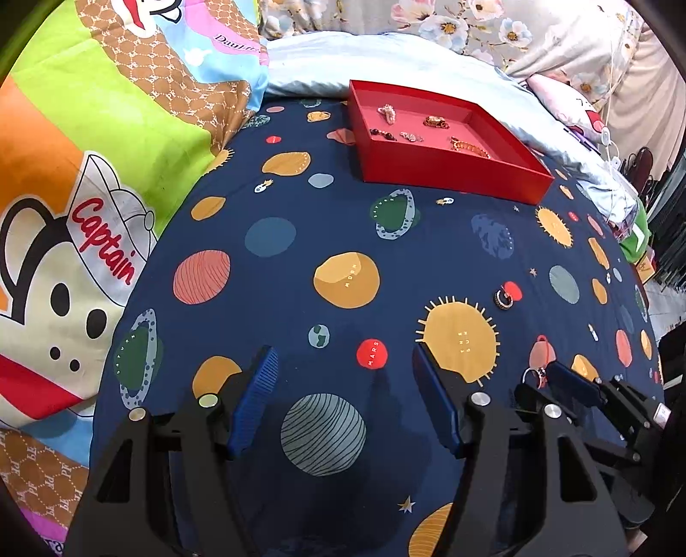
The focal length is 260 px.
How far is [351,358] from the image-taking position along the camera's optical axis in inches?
6.04

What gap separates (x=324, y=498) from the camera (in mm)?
106

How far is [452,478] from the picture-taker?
0.374 ft

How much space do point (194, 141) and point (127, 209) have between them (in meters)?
0.12

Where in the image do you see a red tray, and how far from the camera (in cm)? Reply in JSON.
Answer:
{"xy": [454, 174], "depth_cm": 23.7}

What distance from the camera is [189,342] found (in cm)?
14.6

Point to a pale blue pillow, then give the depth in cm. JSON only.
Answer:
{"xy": [386, 55], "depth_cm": 58.9}

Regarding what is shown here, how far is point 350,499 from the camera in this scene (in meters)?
0.11

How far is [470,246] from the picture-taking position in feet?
0.70

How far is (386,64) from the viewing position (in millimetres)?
484

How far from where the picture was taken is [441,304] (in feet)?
0.59

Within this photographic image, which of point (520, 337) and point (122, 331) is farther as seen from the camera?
point (520, 337)

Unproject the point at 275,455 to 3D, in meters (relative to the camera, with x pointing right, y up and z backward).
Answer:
(-0.037, -0.097, -0.117)

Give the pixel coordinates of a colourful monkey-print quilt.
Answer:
[85, 172]

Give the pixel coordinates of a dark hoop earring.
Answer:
(504, 298)

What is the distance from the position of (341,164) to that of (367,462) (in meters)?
0.27

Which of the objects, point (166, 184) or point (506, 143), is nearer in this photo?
point (166, 184)

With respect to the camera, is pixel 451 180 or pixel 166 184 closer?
pixel 166 184

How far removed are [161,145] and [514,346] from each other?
0.34 m

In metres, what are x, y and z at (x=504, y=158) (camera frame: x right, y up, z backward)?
(0.248, 0.184, -0.320)

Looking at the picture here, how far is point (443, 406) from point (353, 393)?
0.242 feet
